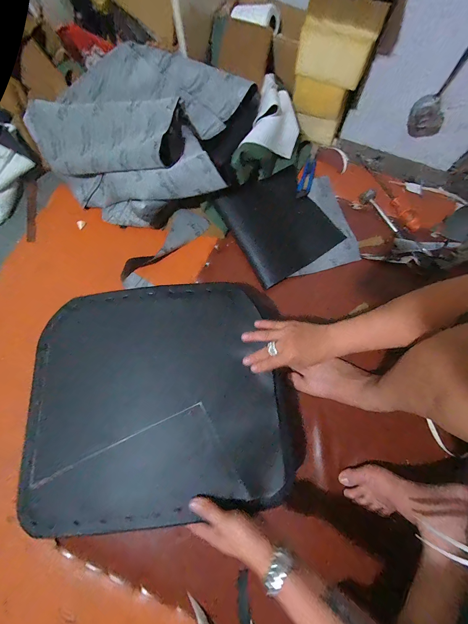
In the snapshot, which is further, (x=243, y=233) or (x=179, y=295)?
(x=243, y=233)

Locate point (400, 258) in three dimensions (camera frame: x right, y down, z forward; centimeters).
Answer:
(41.5, -13.3, 61.9)

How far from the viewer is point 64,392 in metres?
0.492

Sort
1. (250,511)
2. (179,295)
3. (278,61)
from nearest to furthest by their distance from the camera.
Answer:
(250,511)
(179,295)
(278,61)

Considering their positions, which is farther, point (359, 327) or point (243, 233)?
point (243, 233)

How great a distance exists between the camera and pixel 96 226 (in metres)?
0.704

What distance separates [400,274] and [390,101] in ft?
1.412

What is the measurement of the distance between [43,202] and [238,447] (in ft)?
2.547

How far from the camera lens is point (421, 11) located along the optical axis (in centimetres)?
46.2

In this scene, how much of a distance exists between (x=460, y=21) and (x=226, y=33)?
1.735 ft

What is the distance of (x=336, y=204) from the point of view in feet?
2.203

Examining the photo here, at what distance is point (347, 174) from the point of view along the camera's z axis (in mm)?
684

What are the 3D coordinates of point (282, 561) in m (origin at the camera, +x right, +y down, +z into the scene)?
(0.066, 0.339, 0.338)

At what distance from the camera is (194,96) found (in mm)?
587

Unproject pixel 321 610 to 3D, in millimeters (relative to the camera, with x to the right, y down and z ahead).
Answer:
(104, 354, 295)

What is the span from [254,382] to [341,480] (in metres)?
0.286

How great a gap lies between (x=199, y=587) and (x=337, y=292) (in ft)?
2.248

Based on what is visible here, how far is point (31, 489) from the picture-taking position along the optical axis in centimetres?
41.7

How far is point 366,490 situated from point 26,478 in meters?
0.634

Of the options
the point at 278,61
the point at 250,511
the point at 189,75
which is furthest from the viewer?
the point at 278,61

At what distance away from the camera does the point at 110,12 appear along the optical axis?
2.163ft

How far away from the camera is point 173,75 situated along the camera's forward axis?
59.6 cm

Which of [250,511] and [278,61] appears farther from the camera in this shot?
[278,61]
